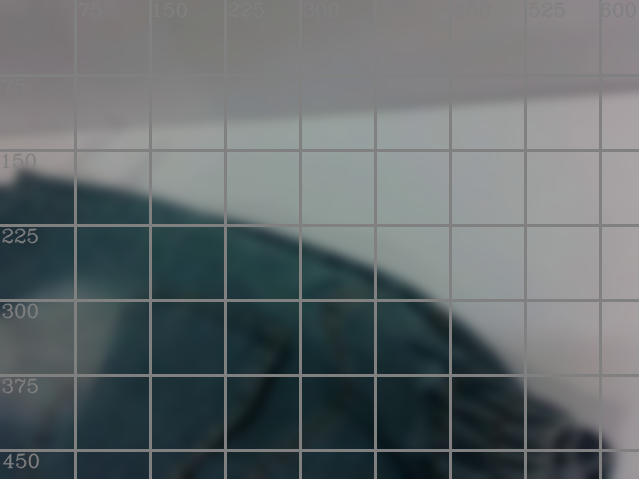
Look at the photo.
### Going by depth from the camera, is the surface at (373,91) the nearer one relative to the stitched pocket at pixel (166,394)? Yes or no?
No.

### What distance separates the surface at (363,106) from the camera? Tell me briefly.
408mm or so.

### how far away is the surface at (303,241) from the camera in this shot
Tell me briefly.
About 355mm.

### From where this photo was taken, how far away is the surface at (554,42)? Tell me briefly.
About 324mm.

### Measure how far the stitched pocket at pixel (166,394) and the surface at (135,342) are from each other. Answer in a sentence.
It comes to 39mm.

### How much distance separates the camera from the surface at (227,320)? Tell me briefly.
Maybe 313mm.

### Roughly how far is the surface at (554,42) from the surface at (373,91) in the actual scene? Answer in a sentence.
That's roughly 113mm.

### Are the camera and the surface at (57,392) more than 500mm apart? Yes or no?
No.

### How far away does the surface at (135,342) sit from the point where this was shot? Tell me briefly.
326mm, roughly.

